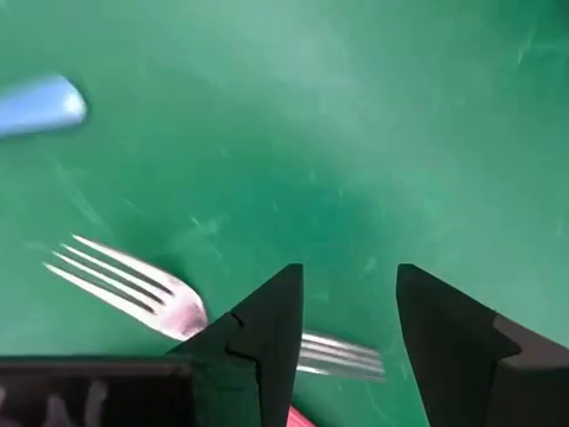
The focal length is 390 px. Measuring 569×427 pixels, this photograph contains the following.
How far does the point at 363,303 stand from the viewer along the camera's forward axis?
17.5cm

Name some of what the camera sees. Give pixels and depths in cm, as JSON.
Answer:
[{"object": "blue handle", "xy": [7, 113], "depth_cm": 17.2}]

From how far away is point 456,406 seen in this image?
69 millimetres

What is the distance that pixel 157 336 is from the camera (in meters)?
0.185

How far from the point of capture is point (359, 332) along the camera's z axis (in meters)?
0.178

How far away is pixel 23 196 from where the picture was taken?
0.180 metres

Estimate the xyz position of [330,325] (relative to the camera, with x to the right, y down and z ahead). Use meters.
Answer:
(0.022, 0.052, 0.178)

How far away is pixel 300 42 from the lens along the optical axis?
16.2cm

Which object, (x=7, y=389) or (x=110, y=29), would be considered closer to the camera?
(x=7, y=389)

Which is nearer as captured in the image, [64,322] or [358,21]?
[358,21]

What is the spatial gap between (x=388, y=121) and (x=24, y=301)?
0.184 metres

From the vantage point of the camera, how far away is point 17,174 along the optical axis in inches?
7.04

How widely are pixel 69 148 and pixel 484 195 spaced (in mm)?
183

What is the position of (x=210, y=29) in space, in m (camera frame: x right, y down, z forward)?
(-0.030, -0.077, 0.164)

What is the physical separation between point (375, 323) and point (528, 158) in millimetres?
100

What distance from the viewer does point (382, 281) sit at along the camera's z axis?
173 millimetres
